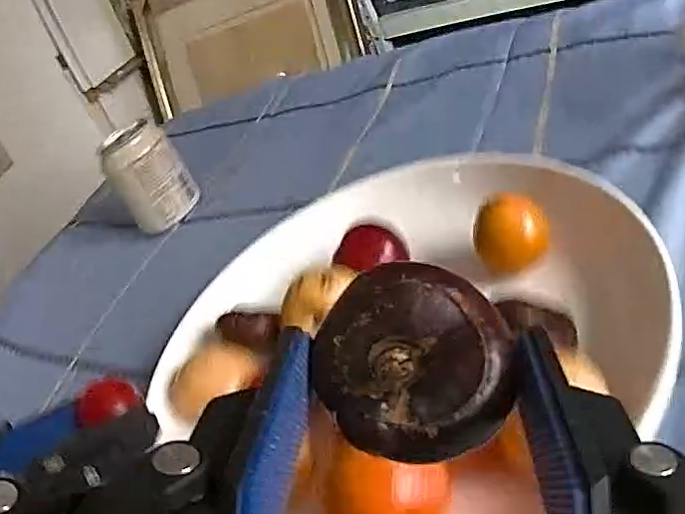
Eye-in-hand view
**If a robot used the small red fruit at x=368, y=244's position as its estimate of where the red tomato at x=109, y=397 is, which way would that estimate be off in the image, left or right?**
right

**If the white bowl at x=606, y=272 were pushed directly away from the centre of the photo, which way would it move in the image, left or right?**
right

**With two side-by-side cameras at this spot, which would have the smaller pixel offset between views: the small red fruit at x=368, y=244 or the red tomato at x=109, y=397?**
the small red fruit

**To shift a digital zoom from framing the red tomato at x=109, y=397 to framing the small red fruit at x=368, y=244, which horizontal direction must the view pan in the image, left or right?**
right

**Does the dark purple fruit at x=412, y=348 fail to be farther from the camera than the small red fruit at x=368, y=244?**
yes

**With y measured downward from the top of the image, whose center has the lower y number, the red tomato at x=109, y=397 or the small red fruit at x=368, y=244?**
the small red fruit

